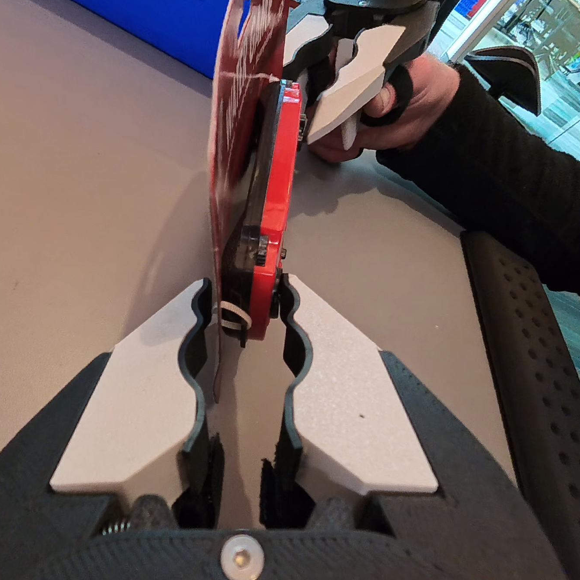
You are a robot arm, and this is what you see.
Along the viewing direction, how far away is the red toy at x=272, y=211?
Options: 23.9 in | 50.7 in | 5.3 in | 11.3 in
5.3 in
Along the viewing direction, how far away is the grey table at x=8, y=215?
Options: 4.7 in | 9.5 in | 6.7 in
6.7 in
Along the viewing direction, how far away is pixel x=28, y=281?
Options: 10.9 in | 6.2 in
6.2 in
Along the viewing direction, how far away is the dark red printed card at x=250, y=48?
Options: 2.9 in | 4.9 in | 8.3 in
4.9 in
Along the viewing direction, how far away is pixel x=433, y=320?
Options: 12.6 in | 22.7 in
12.6 in
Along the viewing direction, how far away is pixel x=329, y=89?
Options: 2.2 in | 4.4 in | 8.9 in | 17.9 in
8.9 in
